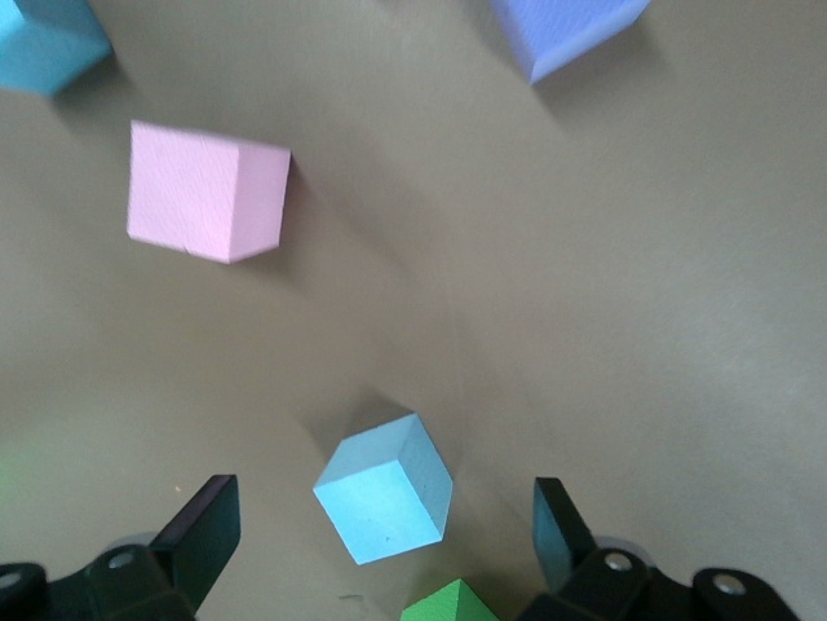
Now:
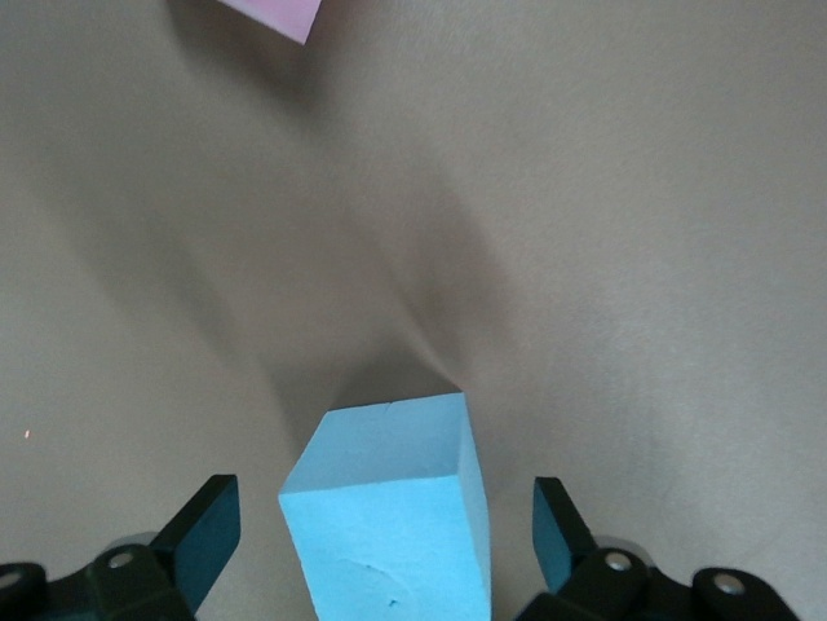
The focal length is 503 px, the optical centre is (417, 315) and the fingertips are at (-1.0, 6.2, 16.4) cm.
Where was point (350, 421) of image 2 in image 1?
[353, 442]
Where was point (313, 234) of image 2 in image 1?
[308, 341]
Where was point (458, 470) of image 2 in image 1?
[400, 457]
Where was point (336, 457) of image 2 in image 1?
[342, 463]
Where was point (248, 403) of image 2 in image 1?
[295, 444]
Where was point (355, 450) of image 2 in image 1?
[353, 457]
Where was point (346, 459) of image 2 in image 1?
[348, 464]
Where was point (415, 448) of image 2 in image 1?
[382, 450]
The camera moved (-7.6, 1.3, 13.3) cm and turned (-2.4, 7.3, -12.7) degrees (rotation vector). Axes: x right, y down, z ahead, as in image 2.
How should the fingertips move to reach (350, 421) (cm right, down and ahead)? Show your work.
Same point in image 1: (353, 442)
Lens distortion: small
Without the rotation = (353, 442) rotated by (2.4, -7.3, 12.7) degrees = (263, 399)
Disparity in x = 263 − 350 = -87 px
Pixels from centre = 263 − 417 = -154 px
Depth = (focal length × move right − pixels from centre × move ahead) / disparity = (503 × (-7.6) − (-154) × 13.3) / (-87) = (-3822.8 − (-2048.2)) / (-87) = -1774.6 / (-87) = 20.4 cm
Right of the camera = (x − centre x) × depth / focal length = (350 − 417) × 20.4 / 503 = -2.7 cm
Down from the camera = (y − centre y) × depth / focal length = (421 − 315) × 20.4 / 503 = 4.3 cm
Offset = (right, down, depth) − fingertips = (-2.7, 4.3, 20.4) − (-1.0, 6.2, 16.4) = (-1.7, -1.9, 4.0) cm
If I closed now, would that point be between the fingertips? no
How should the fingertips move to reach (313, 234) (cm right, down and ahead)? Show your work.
Same point in image 1: (308, 341)
Lens distortion: small
Without the rotation = (308, 341) rotated by (2.4, -7.3, 12.7) degrees = (238, 288)
Disparity in x = 238 − 313 = -75 px
Pixels from centre = 238 − 417 = -179 px
Depth = (focal length × move right − pixels from centre × move ahead) / disparity = (503 × (-7.6) − (-179) × 13.3) / (-75) = (-3822.8 − (-2380.7)) / (-75) = -1442.1 / (-75) = 19.2 cm
Right of the camera = (x − centre x) × depth / focal length = (313 − 417) × 19.2 / 503 = -4.0 cm
Down from the camera = (y − centre y) × depth / focal length = (234 − 315) × 19.2 / 503 = -3.1 cm
Offset = (right, down, depth) − fingertips = (-4.0, -3.1, 19.2) − (-1.0, 6.2, 16.4) = (-3.0, -9.3, 2.8) cm
If I closed now, would that point be between the fingertips? no
